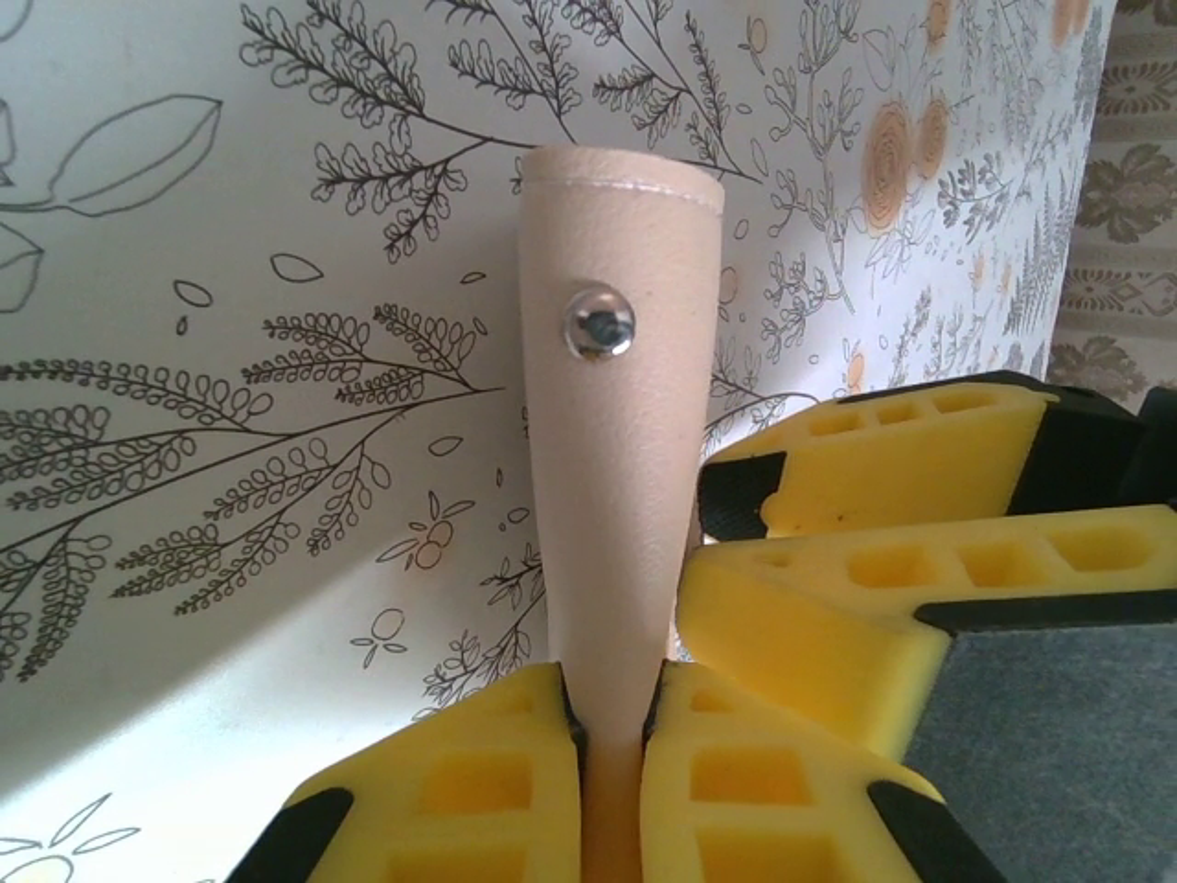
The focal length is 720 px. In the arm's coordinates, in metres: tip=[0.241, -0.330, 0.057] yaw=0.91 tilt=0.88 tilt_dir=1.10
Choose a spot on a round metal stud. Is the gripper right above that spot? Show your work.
Round metal stud: at (598, 328)
Spot straight below the gripper: (414, 602)
Gap right in the image ≈ -0.011 m, ignoring height (the point only appears right of the landing spot because of the viewpoint)
Gap up in the image ≈ 0.052 m
Image right, in the arm's axes = (cos(yaw), sin(yaw)) = (cos(0.91), sin(0.91)) = (0.614, 0.790)
Image up, in the arm's axes = (-sin(yaw), cos(yaw)) = (-0.790, 0.614)
Move = gap right × image right + gap up × image up = -0.011 × (0.614, 0.790) + 0.052 × (-0.790, 0.614) = (-0.048, 0.023) m
Goal = tip + move = (0.241, -0.330) + (-0.048, 0.023) = (0.193, -0.307) m
Distance to move = √((-0.048)² + 0.023²) = 0.053 m
Lined up (within 0.02 m)? 0.053 ≥ 0.02, so no
